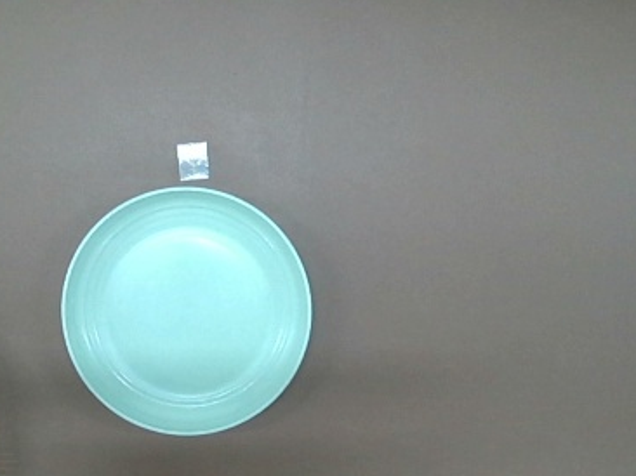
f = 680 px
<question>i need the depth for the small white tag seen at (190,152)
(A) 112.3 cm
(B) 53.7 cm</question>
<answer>(B) 53.7 cm</answer>
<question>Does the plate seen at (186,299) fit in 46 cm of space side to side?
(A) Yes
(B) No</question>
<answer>(A) Yes</answer>
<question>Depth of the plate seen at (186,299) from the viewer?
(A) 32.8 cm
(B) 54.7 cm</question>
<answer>(B) 54.7 cm</answer>
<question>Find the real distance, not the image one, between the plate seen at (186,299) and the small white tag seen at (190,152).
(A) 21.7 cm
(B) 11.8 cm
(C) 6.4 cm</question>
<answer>(B) 11.8 cm</answer>
